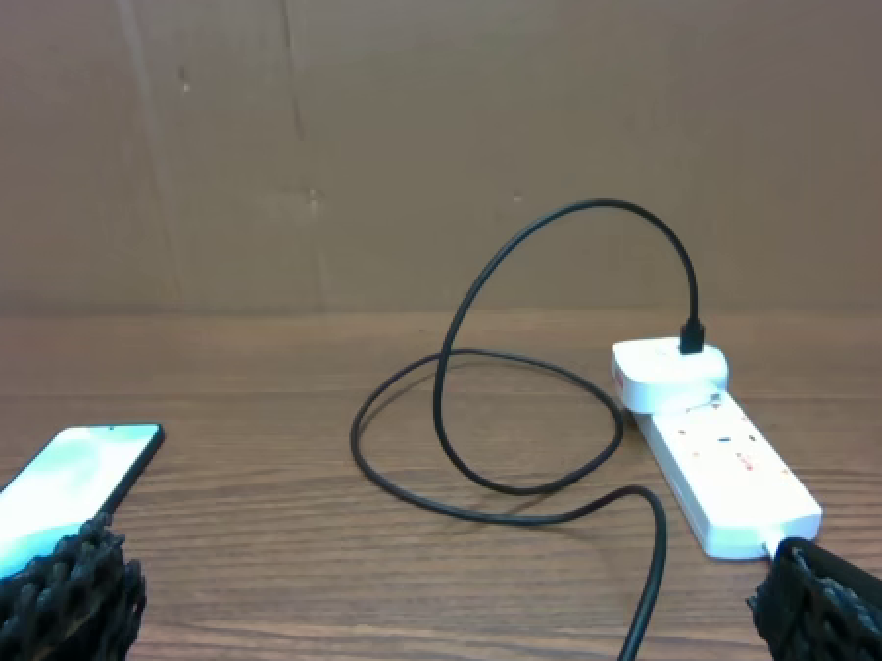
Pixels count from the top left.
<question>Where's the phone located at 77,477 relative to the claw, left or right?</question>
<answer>Left.</answer>
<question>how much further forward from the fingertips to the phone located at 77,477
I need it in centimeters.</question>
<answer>25.3 cm.</answer>
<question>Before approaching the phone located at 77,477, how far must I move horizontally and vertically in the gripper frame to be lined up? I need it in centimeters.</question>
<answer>Left by 24.5 cm; down by 17.8 cm.</answer>
